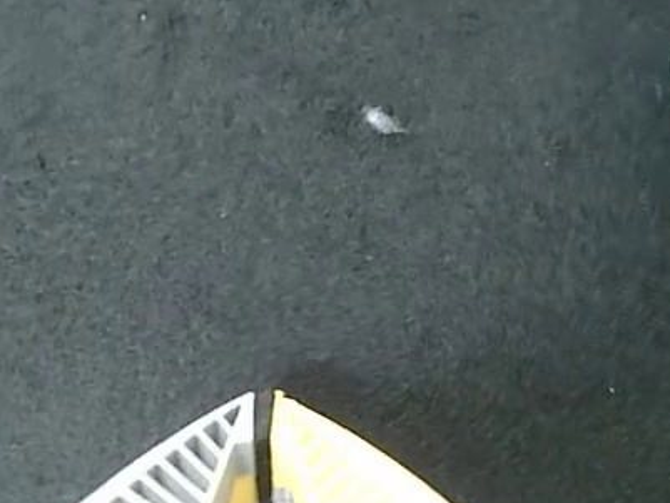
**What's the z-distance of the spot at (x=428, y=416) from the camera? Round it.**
It's roughly 0.13 m from the lens.

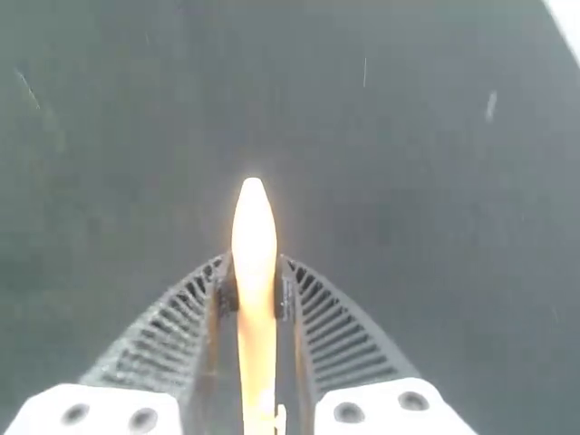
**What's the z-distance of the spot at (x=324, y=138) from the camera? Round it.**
It's roughly 0.34 m from the lens.

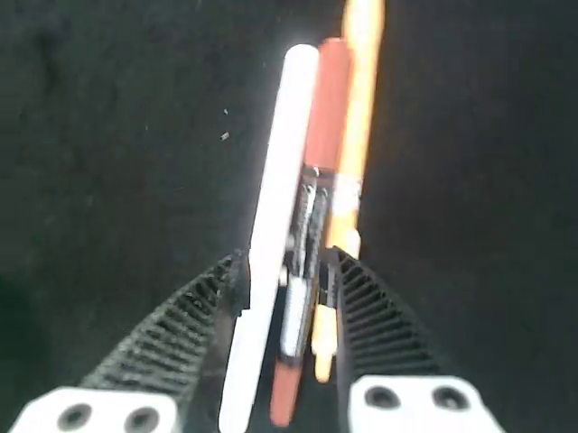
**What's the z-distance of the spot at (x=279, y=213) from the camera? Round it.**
It's roughly 0.14 m from the lens.

